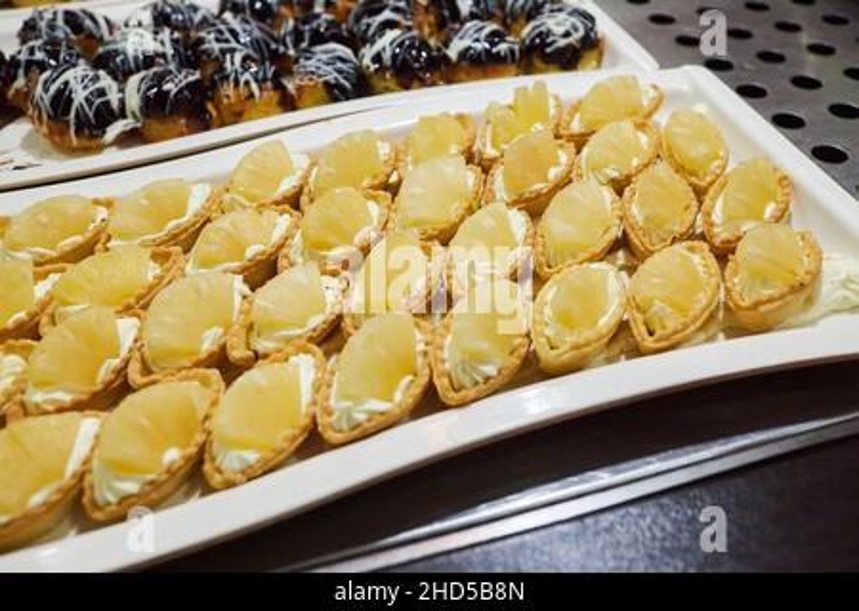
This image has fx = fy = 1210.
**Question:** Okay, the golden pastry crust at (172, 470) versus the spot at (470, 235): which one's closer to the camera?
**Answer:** the golden pastry crust at (172, 470)

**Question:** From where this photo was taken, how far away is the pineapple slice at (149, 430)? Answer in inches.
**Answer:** 18.0 inches

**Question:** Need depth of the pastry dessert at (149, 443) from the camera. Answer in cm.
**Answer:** 45.4 centimetres

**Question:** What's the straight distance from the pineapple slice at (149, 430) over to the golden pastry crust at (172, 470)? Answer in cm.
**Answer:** 1.8 centimetres

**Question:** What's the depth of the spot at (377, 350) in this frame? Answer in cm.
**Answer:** 47.8 centimetres

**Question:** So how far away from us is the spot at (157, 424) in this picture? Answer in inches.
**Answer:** 18.0 inches

